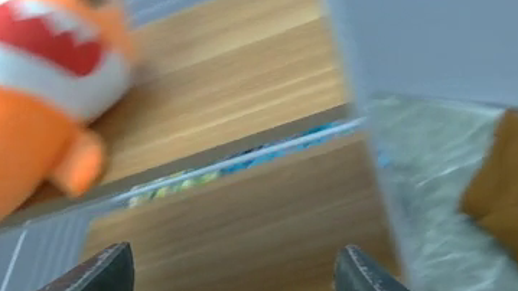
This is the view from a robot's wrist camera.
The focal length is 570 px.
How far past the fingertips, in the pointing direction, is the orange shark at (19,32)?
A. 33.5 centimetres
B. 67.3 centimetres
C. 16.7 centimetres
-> C
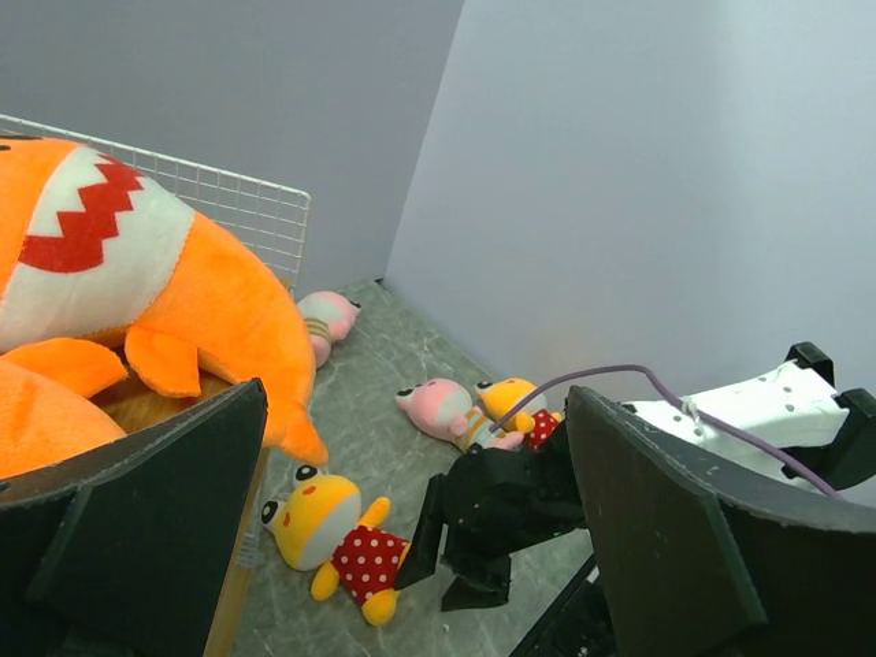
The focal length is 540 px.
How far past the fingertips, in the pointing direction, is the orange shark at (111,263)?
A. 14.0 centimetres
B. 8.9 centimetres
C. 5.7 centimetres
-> B
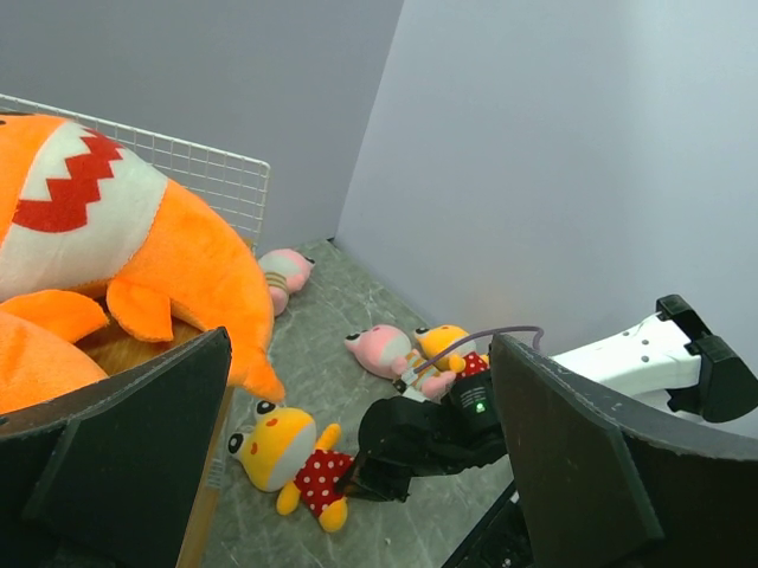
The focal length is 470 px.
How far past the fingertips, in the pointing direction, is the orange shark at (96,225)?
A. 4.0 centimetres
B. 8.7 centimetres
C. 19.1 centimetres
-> B
